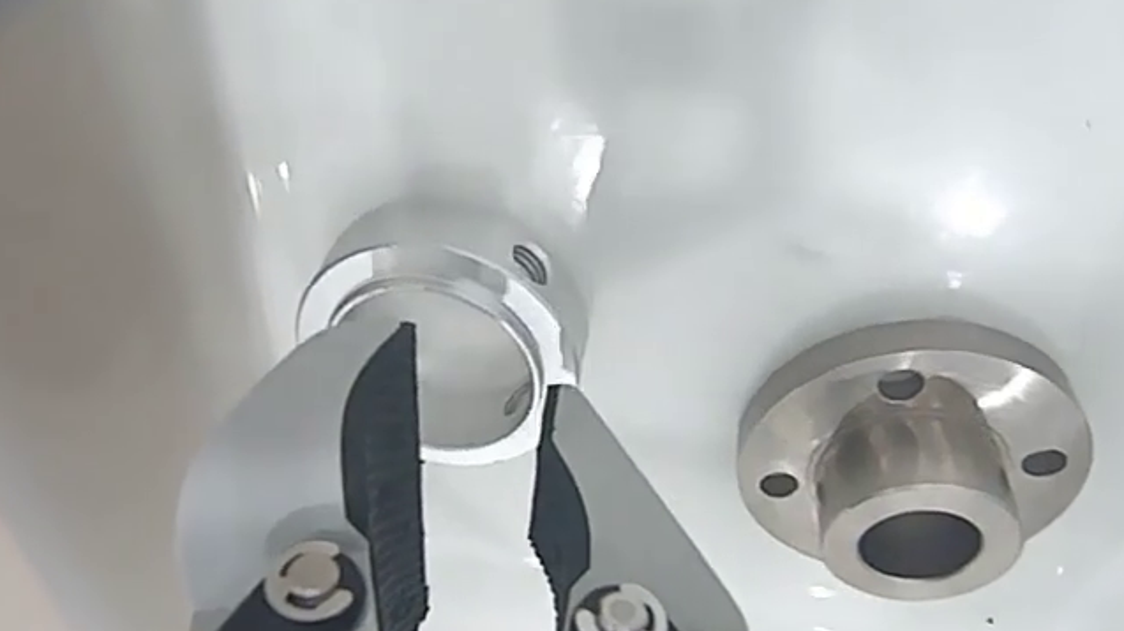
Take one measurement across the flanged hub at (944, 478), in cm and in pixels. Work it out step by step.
Actual size: about 4.6 cm
Endpoints: (803, 349), (1023, 550)
Size in pixels = sqrt((1023 - 803)^2 + (550 - 349)^2) = 298 px
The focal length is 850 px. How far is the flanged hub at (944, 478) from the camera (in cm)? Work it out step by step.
Distance from the camera = focal length * actual size / size in pixels = 850 * 4.6 / 298 = 13.1 cm
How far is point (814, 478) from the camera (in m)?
0.147
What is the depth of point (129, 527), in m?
0.144
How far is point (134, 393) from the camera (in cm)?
14.1
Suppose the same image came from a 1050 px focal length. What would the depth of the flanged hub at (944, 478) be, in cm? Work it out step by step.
Distance from the camera = focal length * actual size / size in pixels = 1050 * 4.6 / 298 = 16.2 cm
